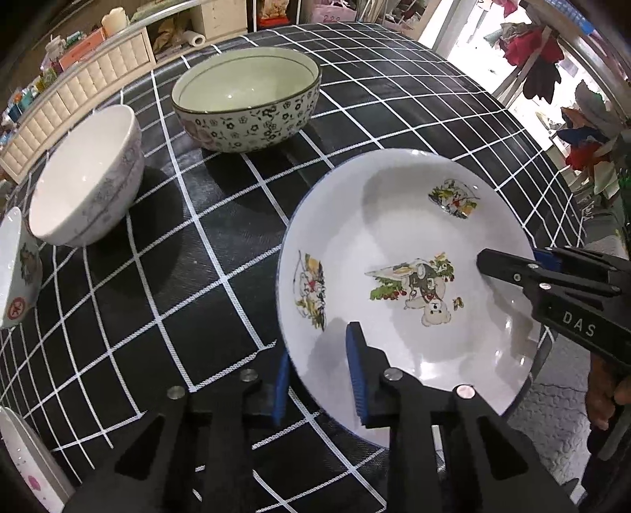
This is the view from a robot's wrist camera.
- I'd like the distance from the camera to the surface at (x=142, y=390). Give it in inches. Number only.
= 4.2
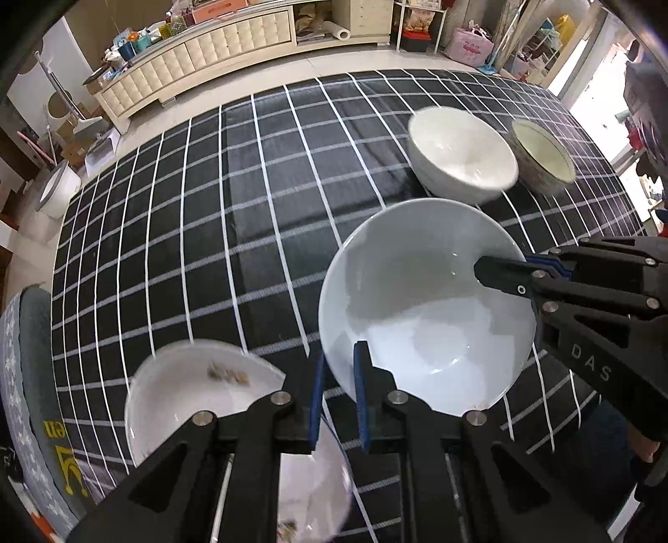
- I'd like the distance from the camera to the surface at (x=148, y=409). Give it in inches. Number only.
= 5.9
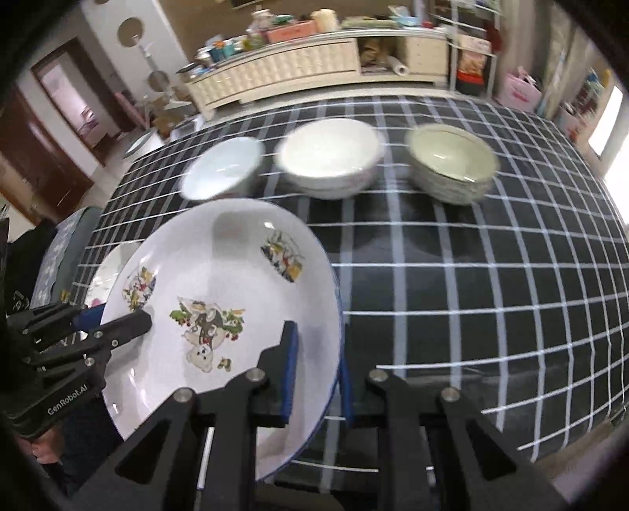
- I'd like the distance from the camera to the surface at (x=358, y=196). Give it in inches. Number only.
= 10.4
